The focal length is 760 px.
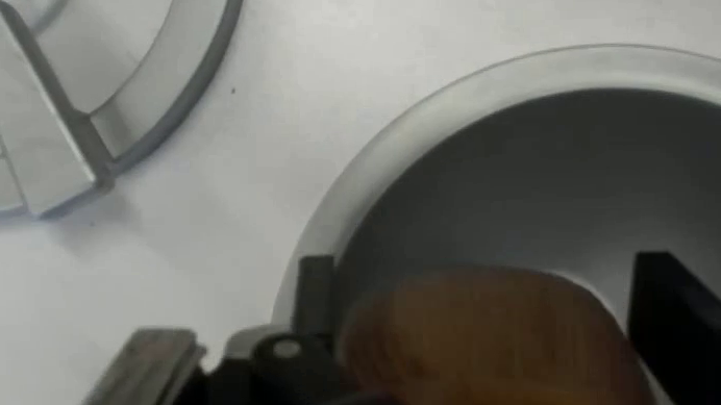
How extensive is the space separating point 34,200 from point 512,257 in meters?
0.119

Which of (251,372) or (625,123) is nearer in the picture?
(251,372)

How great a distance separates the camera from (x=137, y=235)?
0.199 metres

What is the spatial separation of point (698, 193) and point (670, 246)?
1.6cm

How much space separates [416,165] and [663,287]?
0.067 m

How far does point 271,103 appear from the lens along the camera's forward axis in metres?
0.200

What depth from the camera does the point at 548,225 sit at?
202 millimetres

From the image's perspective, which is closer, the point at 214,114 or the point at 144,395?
the point at 144,395

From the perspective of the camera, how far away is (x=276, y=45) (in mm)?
201

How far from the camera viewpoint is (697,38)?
20.0 centimetres

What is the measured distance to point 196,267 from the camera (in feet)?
0.651

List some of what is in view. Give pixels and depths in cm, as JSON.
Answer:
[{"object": "sink", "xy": [679, 175], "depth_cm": 19.9}]

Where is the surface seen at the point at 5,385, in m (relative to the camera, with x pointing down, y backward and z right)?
(0.048, -0.198, -0.093)

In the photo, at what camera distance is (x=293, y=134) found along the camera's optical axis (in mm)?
200

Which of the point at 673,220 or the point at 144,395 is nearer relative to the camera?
the point at 144,395

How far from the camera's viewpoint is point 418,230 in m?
0.197

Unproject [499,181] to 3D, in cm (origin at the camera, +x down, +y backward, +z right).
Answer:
(-0.5, -19.9, 3.6)

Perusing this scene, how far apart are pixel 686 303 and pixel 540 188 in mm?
64
